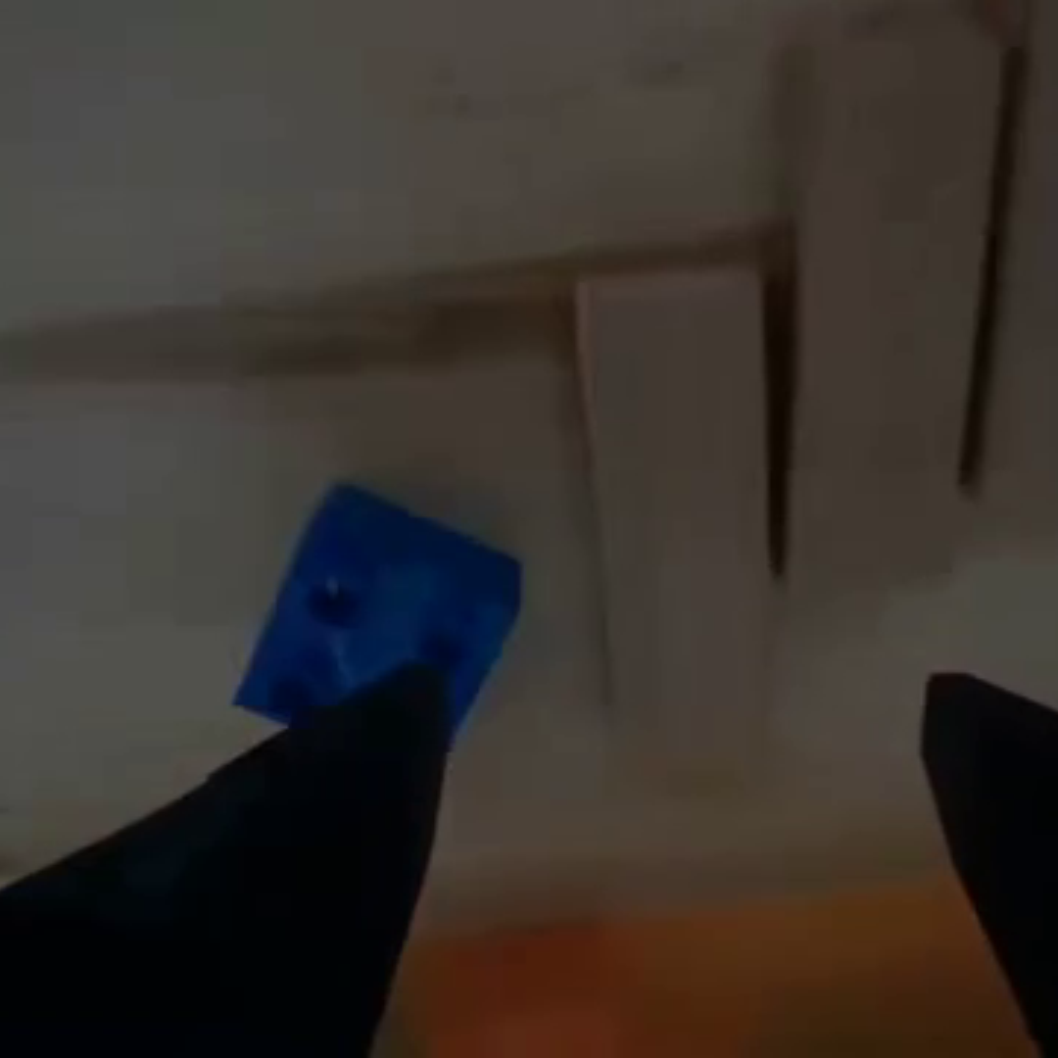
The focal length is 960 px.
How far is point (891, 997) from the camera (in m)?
0.157
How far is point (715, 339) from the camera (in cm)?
14.1
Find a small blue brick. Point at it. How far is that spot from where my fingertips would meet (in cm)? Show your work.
Where the fingertips would meet: pixel (698, 696), depth: about 10.9 cm
Small blue brick: pixel (377, 601), depth: about 13.5 cm
Ahead = object depth - fingertip depth = 13.5 - 10.9 = 2.6 cm
Right of the fingertips: about -4.2 cm
Down from the fingertips: about -0.9 cm
Straight-line distance = sqrt(ahead^2 + right^2 + down^2) = sqrt(2.6^2 + (-4.2)^2 + (-0.9)^2) = 5.0 cm
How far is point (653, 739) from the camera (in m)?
0.165
